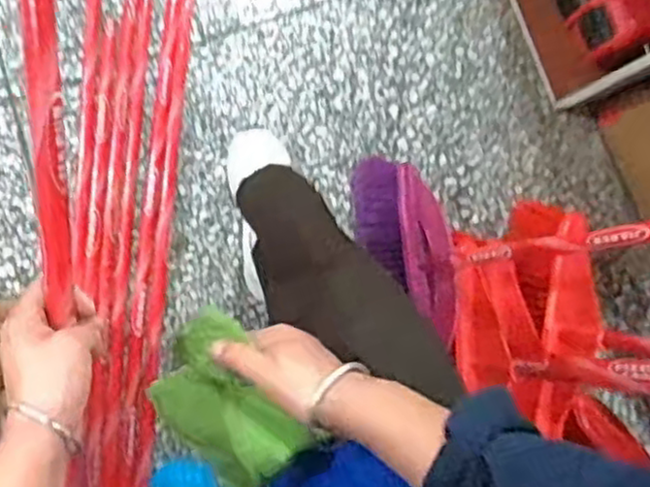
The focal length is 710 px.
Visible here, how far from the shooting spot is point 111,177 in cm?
98.7

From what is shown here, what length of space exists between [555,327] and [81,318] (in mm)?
669

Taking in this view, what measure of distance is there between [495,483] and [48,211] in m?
0.31

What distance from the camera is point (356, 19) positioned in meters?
1.06

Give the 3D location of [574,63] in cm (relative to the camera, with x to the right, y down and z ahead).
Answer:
(36.4, -27.2, 107.9)

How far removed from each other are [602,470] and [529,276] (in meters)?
0.59

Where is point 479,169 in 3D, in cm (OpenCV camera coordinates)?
(22.4, -11.7, 109.0)

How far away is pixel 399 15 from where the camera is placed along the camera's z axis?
1.07 meters

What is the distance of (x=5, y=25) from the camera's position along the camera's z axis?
971 millimetres

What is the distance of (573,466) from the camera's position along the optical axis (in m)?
0.44

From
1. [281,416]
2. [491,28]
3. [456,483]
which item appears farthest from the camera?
[491,28]

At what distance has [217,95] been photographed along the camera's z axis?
103.3 centimetres

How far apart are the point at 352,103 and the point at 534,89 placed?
0.27 metres

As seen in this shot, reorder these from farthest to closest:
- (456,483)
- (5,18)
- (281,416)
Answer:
(5,18) > (281,416) > (456,483)

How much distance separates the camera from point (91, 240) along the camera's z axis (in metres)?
0.98

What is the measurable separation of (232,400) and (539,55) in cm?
79.2

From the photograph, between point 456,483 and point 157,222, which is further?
point 157,222

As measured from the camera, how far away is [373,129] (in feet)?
3.49

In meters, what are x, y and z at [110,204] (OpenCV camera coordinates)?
(-0.308, -0.058, 0.988)

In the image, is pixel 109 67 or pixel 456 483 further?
pixel 109 67

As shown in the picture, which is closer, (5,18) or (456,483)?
(456,483)

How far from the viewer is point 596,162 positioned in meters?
1.11

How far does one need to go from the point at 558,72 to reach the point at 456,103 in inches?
6.37
